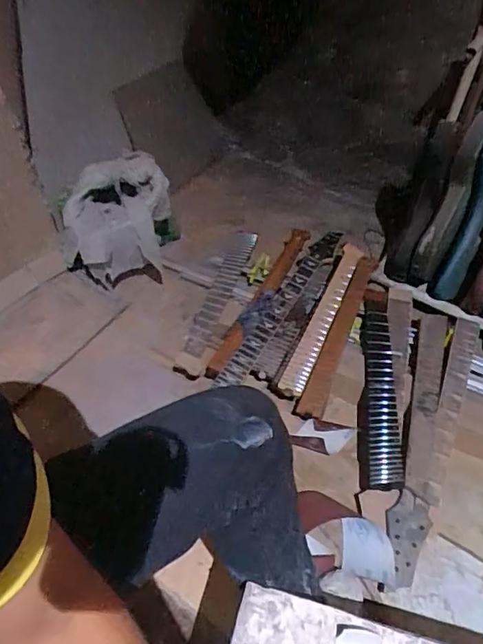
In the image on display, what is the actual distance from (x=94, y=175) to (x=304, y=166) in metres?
0.66

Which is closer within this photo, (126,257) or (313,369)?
(313,369)

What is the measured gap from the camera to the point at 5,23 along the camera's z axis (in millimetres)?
1104

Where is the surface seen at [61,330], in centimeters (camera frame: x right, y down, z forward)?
(-48.7, 2.3, 136.9)

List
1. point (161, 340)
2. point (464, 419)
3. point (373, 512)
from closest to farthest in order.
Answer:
point (373, 512) → point (464, 419) → point (161, 340)

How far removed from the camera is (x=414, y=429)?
1.10 metres

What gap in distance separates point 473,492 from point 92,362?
0.96m

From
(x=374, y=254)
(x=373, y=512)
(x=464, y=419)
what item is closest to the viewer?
(x=373, y=512)

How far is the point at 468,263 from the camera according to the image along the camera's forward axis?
1.29 meters

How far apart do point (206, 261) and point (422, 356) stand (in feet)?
2.25

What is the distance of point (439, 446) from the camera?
1065 mm

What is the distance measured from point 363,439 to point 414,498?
16.4cm

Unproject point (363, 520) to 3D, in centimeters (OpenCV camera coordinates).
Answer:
(23.6, 38.4, 97.8)

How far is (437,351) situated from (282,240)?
0.58m

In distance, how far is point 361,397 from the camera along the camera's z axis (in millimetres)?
1213

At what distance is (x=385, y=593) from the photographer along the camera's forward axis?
94.7 cm

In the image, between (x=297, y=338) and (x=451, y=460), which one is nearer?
(x=451, y=460)

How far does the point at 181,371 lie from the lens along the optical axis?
121.4cm

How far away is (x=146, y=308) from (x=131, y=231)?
237mm

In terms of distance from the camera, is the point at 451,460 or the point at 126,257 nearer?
the point at 451,460

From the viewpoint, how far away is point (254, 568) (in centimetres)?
59.7

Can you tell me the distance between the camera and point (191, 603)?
95.8 cm

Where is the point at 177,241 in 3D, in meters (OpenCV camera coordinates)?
(-0.197, -0.249, 1.569)
